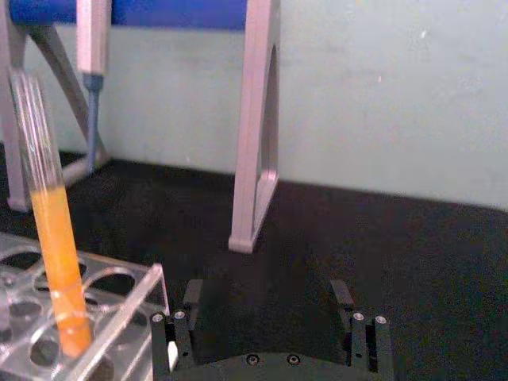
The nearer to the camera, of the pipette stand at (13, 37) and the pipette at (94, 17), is the pipette.
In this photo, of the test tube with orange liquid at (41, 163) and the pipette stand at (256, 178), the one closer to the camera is the test tube with orange liquid.
